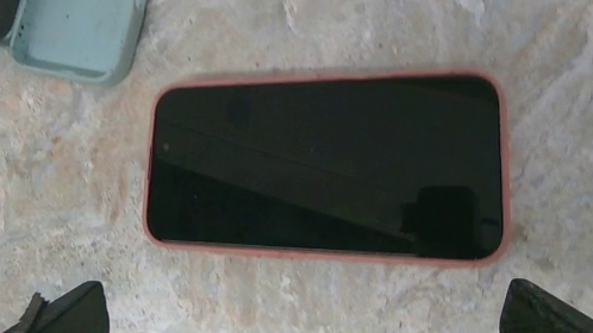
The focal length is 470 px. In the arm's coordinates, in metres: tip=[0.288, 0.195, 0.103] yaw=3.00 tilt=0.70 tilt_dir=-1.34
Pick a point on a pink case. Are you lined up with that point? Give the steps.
Pink case: at (256, 251)
Where the gripper would land if it went straight down: (375, 269)
Error right in the image ≈ -0.045 m
Error up in the image ≈ 0.007 m
Image right, in the arm's axes = (cos(yaw), sin(yaw)) = (cos(3.00), sin(3.00)) = (-0.990, 0.141)
Image up, in the arm's axes = (-sin(yaw), cos(yaw)) = (-0.141, -0.990)
Move = error right × image right + error up × image up = -0.045 × (-0.990, 0.141) + 0.007 × (-0.141, -0.990) = (0.044, -0.013) m
Target = tip + move = (0.288, 0.195) + (0.044, -0.013) = (0.332, 0.182) m
Length of the move = √(0.044² + (-0.013)²) = 0.046 m
Lined up (within 0.02 m)? 0.046 ≥ 0.02, so no
